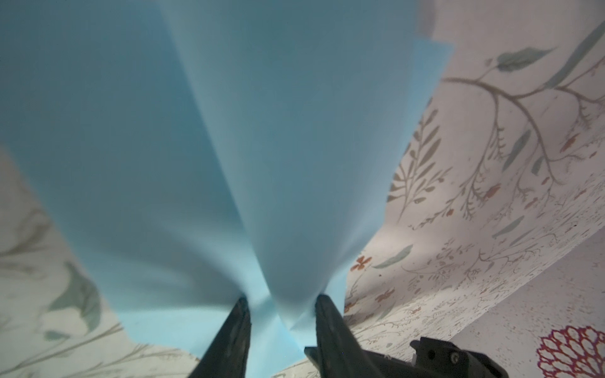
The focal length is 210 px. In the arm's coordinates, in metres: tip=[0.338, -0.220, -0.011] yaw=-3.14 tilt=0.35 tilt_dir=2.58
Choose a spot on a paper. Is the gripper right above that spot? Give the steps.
Paper: at (215, 218)
Going straight down, the gripper lands at: (279, 296)
Gap right in the image ≈ -0.019 m
Gap up in the image ≈ 0.053 m
Image right, in the arm's axes = (cos(yaw), sin(yaw)) = (cos(-3.14), sin(-3.14)) = (-1.000, -0.002)
Image up, in the arm's axes = (-sin(yaw), cos(yaw)) = (0.002, -1.000)
Move = gap right * image right + gap up * image up = -0.019 * (-1.000, -0.002) + 0.053 * (0.002, -1.000) = (0.019, -0.053) m
New position = tip + move = (0.338, -0.220) + (0.019, -0.053) = (0.357, -0.273) m
Distance to move = sqrt(0.019^2 + (-0.053)^2) = 0.056 m
Lined up (within 0.02 m)? 0.056 >= 0.02, so no
